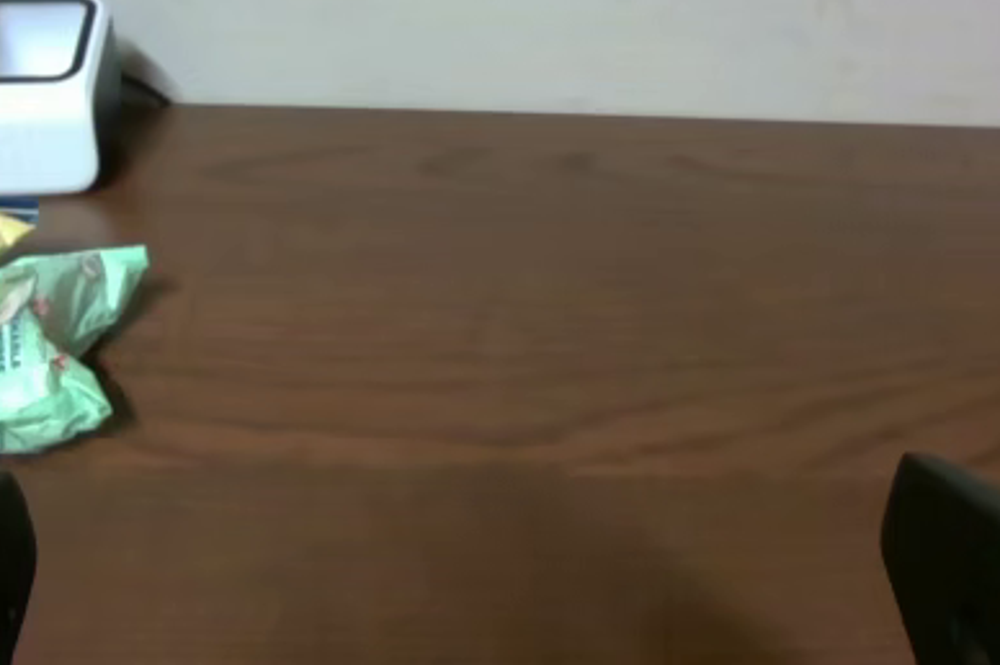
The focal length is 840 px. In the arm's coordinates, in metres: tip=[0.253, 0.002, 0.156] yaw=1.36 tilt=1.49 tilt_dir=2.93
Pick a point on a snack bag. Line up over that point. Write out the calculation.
Snack bag: pixel (14, 398)
Spot straight below the gripper: below the image
Offset right in the image ≈ -0.155 m
Offset up in the image ≈ 0.168 m
Image right, in the arm's axes = (cos(yaw), sin(yaw)) = (cos(1.36), sin(1.36)) = (0.209, 0.978)
Image up, in the arm's axes = (-sin(yaw), cos(yaw)) = (-0.978, 0.209)
Move = offset right * image right + offset up * image up = -0.155 * (0.209, 0.978) + 0.168 * (-0.978, 0.209) = (-0.197, -0.116) m
Goal = tip + move = (0.253, 0.002) + (-0.197, -0.116) = (0.056, -0.114) m
Distance to move = sqrt((-0.197)^2 + (-0.116)^2) = 0.229 m
Lined up before moving (within 0.02 m)? 0.229 >= 0.02, so no
